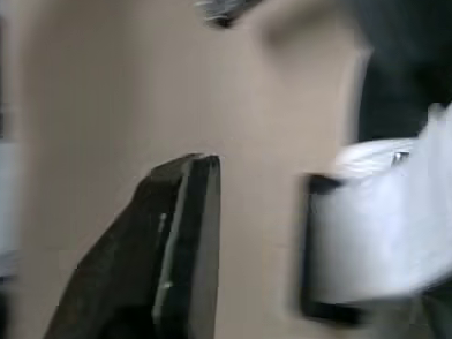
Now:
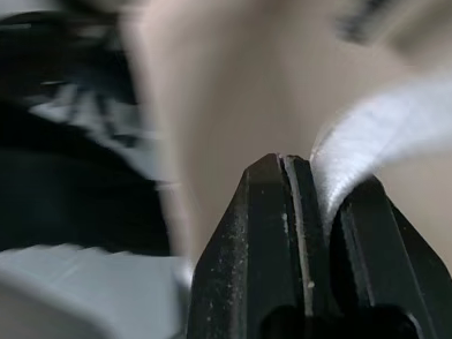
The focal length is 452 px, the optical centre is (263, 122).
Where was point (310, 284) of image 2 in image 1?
on the gripper
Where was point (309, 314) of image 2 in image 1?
on the gripper
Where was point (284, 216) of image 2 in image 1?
on the gripper
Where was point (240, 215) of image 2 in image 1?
on the gripper
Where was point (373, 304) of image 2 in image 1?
on the gripper
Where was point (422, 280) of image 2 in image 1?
on the gripper
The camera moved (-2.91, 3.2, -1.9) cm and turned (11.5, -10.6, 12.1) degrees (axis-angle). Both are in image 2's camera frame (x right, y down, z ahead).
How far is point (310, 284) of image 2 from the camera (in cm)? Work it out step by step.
In image 1: it moves with the camera, so can't triangulate
Depth ≈ 6.0 cm
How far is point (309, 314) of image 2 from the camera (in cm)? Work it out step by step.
In image 1: it moves with the camera, so can't triangulate
Depth ≈ 5.8 cm
